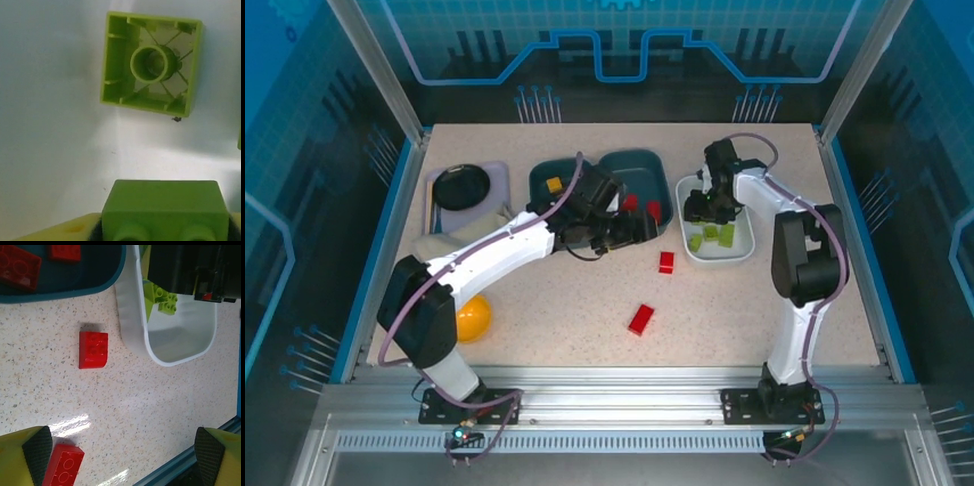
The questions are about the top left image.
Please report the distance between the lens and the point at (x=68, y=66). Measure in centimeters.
It's roughly 12.8 centimeters from the lens.
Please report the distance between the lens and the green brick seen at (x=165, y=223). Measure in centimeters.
It's roughly 7.5 centimeters from the lens.
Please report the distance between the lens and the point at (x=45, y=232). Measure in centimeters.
It's roughly 7.9 centimeters from the lens.
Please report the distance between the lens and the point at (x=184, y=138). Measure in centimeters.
It's roughly 12.3 centimeters from the lens.
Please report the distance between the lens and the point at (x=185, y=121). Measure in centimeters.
It's roughly 12.1 centimeters from the lens.
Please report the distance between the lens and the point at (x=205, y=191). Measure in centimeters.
It's roughly 8.4 centimeters from the lens.
